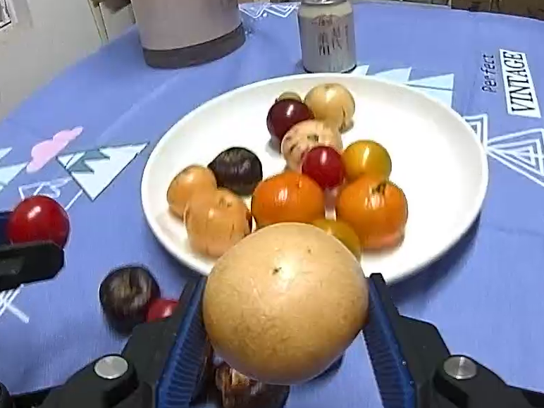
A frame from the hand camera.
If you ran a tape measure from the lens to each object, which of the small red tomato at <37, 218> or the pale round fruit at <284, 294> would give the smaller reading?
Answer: The pale round fruit
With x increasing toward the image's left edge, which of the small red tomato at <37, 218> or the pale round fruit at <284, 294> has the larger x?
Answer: The small red tomato
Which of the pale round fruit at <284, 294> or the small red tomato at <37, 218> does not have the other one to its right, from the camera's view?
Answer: The pale round fruit
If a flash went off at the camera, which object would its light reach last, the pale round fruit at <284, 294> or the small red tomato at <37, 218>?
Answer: The small red tomato
